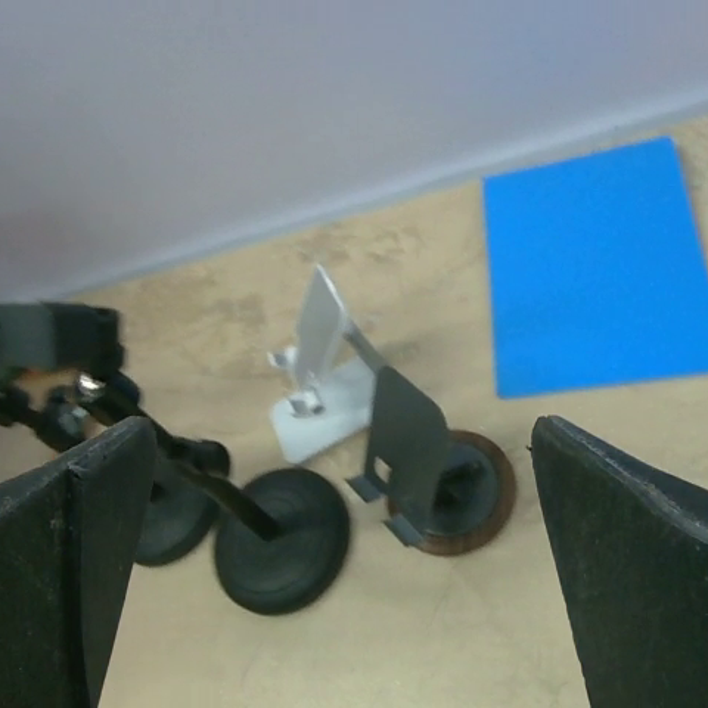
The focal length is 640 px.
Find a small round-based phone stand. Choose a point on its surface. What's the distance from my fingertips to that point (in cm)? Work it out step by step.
Where the fingertips would meet: at (342, 430), depth ≈ 15.0 cm
Small round-based phone stand: at (283, 552), depth ≈ 46.5 cm
Forward = object depth - fingertip depth = 46.5 - 15.0 = 31.5 cm
Right of the fingertips ≈ -4.6 cm
Down from the fingertips ≈ 12.1 cm
Total distance = √(forward² + right² + down²) = √(31.5² + (-4.6)² + 12.1²) = 34.1 cm
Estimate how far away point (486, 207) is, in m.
0.57
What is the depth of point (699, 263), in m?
0.47
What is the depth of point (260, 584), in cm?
46.1
